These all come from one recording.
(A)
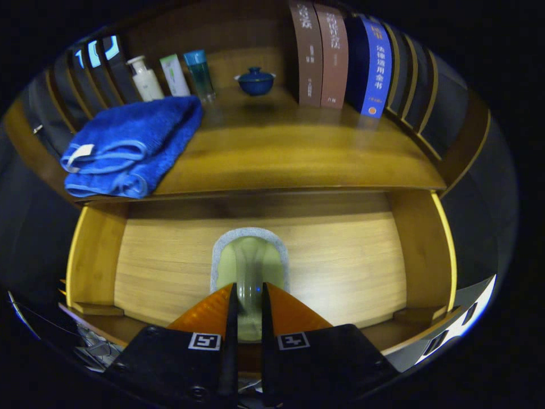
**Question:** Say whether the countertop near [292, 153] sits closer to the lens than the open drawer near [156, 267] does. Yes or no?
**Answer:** yes

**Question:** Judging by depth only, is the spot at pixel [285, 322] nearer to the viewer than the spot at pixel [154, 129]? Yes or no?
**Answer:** yes

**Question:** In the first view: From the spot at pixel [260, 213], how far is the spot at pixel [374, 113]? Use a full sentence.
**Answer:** As the crow flies, the spot at pixel [260, 213] to the spot at pixel [374, 113] is 27.9 cm.

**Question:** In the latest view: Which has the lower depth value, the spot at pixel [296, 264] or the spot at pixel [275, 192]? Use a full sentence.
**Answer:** In the depth comparison of the spot at pixel [296, 264] and the spot at pixel [275, 192], the closer one is the spot at pixel [275, 192].

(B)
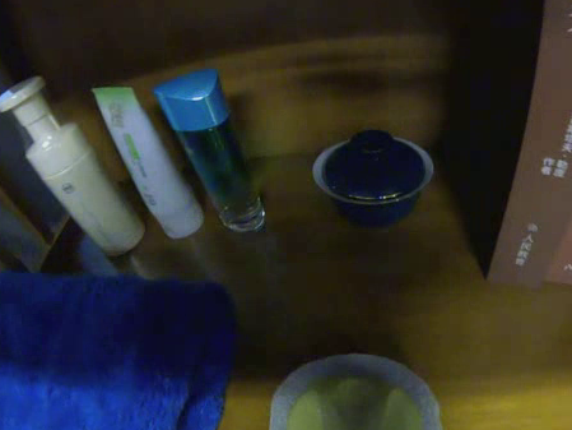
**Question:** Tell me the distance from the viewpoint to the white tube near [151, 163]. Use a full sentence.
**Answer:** From the viewpoint of this photo, the white tube near [151, 163] is 27.1 cm away.

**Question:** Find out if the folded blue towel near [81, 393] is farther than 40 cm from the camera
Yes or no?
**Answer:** no

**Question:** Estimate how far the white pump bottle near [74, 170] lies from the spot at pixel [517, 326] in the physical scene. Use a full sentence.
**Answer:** The distance of the spot at pixel [517, 326] from the white pump bottle near [74, 170] is about 31.0 cm.

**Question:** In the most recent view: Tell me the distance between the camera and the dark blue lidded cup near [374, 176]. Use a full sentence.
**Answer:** The dark blue lidded cup near [374, 176] lies at roughly 25.6 cm from the camera.

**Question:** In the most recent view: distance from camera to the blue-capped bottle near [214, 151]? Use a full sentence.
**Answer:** The range from the camera to the blue-capped bottle near [214, 151] is 25.3 cm.

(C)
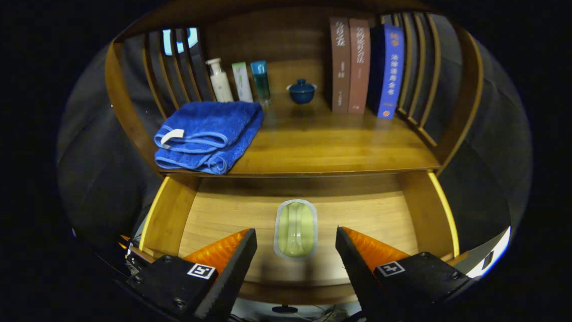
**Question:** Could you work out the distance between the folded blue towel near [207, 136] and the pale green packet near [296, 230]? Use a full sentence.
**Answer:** Going straight from the folded blue towel near [207, 136] to the pale green packet near [296, 230] covers 23.2 cm.

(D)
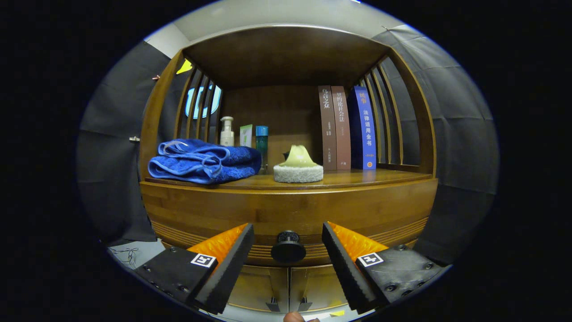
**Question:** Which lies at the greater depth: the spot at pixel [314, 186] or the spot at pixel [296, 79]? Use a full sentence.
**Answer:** Of the spot at pixel [314, 186] and the spot at pixel [296, 79], the one with the larger depth is the spot at pixel [296, 79].

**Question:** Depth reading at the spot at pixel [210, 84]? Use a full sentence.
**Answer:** The spot at pixel [210, 84] is at a depth of 38.7 cm.

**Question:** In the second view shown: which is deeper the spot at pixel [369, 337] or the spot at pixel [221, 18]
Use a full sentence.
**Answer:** Between the spot at pixel [369, 337] and the spot at pixel [221, 18], the object deeper in the scene is the spot at pixel [221, 18].

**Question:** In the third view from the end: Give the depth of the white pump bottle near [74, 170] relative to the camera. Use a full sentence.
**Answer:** The camera is separated from the white pump bottle near [74, 170] by 26.8 cm.

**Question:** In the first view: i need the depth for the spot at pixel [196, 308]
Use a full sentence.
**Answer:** The distance between the lens and the spot at pixel [196, 308] is 8.9 cm.

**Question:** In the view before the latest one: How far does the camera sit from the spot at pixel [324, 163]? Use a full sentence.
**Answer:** The depth at the spot at pixel [324, 163] is 23.6 cm.

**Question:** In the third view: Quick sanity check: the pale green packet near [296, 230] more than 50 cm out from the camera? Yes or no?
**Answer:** no

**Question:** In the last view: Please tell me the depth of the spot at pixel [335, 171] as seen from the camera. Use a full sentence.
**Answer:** Looking through the camera, the spot at pixel [335, 171] is about 33.9 cm away.

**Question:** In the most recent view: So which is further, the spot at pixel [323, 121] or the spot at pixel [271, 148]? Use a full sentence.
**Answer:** In terms of distance to the camera, between the spot at pixel [323, 121] and the spot at pixel [271, 148] the larger belongs to the spot at pixel [271, 148].

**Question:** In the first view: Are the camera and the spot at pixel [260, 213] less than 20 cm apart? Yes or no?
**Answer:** no

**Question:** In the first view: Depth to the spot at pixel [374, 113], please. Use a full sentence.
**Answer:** Looking through the camera, the spot at pixel [374, 113] is about 24.6 cm away.

